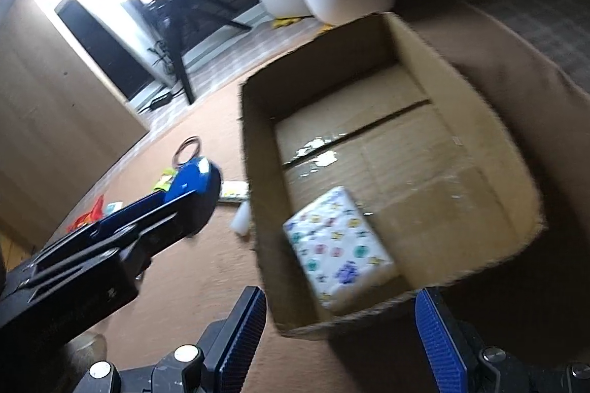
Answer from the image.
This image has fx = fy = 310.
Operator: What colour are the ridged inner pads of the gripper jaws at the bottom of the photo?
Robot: The ridged inner pads of the gripper jaws are blue.
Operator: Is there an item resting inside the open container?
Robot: Yes, there is an item resting inside the open container.
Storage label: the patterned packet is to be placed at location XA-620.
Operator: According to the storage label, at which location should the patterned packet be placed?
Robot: The patterned packet should be placed at location XA-620.
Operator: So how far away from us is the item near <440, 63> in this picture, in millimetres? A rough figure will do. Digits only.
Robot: 216
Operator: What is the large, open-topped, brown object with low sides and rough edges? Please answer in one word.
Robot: Box
